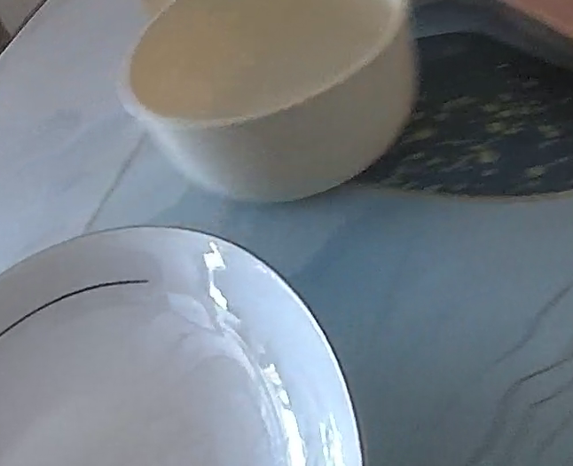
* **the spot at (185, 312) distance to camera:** 7.7 in.
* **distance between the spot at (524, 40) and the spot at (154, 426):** 9.1 in.
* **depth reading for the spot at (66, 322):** 8.2 in.
